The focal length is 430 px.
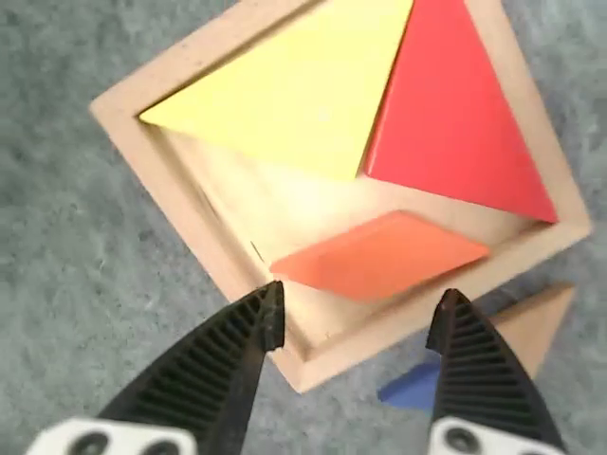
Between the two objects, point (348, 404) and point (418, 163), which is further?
point (348, 404)

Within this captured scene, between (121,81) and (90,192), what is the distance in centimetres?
3.9

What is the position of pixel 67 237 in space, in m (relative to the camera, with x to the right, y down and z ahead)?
(-0.084, 0.003, 0.148)

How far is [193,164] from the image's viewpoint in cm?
14.2

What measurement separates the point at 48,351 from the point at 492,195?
169mm

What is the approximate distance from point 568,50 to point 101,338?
19.1 centimetres

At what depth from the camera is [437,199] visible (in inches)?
5.84

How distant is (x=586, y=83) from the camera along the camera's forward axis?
0.467 ft

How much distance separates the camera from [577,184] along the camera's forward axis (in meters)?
0.15

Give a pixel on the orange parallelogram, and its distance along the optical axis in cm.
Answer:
[379, 254], 14.7 cm

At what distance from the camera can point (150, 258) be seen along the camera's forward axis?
15.2 centimetres

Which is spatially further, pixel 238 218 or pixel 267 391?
pixel 267 391

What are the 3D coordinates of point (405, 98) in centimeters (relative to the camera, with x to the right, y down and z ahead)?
(2.9, -4.0, 13.3)

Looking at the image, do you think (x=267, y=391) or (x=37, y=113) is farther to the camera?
(x=267, y=391)

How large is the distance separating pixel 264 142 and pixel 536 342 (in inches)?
4.86

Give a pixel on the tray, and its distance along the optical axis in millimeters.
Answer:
[119,112], 129 millimeters

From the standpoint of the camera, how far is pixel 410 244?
0.15m

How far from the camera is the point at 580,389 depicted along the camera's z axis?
177 mm

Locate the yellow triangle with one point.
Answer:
(294,91)

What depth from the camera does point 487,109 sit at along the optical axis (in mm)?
135
